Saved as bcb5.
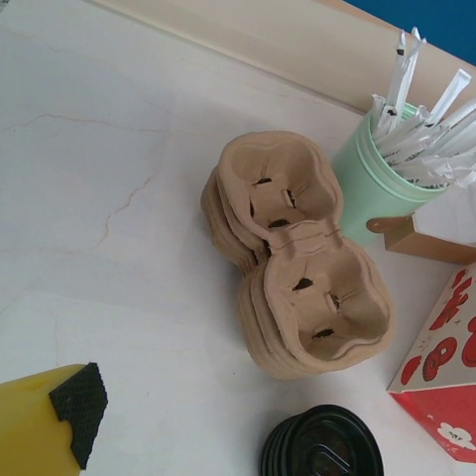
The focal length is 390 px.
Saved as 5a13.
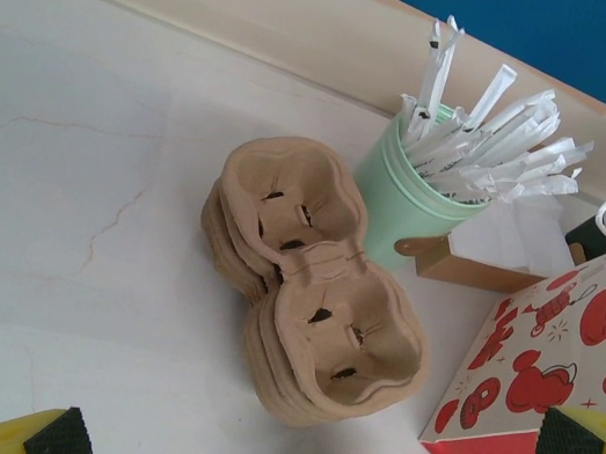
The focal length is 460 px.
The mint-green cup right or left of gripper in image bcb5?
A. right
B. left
A.
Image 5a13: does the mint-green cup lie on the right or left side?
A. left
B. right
B.
